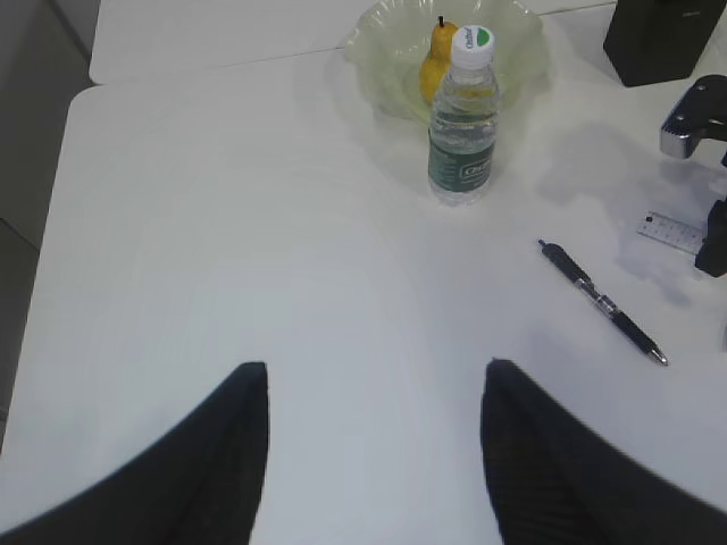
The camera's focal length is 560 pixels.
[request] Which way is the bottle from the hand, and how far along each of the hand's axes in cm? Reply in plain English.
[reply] The arm brings its fingertips to the bottle by translating the gripper 8 centimeters to the right, 2 centimeters up and 36 centimeters forward.
